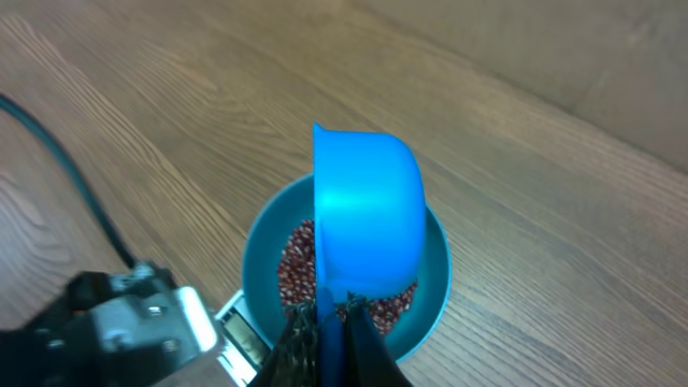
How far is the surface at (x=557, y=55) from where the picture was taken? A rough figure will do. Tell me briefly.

Approximately 39 centimeters.

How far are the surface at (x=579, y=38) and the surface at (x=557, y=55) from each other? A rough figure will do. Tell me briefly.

Estimated: 3 centimeters.

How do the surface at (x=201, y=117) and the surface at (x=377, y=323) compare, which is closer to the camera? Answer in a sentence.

The surface at (x=377, y=323) is in front.

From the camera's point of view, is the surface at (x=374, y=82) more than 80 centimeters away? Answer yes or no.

no

